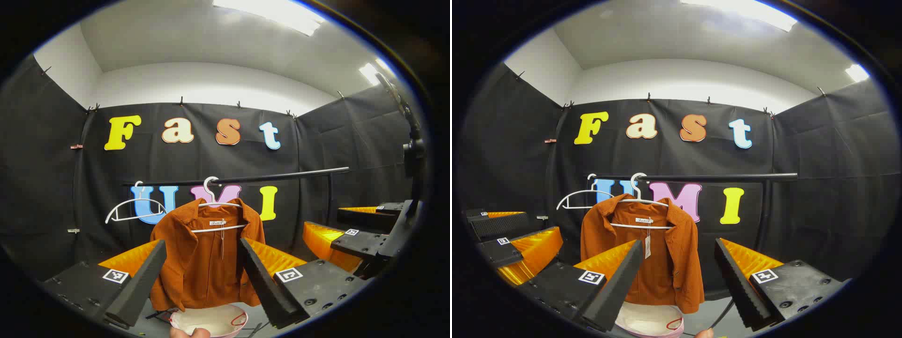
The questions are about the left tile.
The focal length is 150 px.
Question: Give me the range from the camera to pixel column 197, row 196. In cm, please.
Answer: Estimated at 100 cm.

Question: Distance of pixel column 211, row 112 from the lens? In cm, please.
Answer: About 118 cm.

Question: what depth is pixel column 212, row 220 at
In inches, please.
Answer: 18 in from the camera.

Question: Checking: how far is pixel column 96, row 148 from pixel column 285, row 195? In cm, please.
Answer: approx 164 cm

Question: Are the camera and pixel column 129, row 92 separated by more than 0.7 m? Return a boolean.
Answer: True

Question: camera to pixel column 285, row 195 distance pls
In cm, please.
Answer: That's 121 cm.

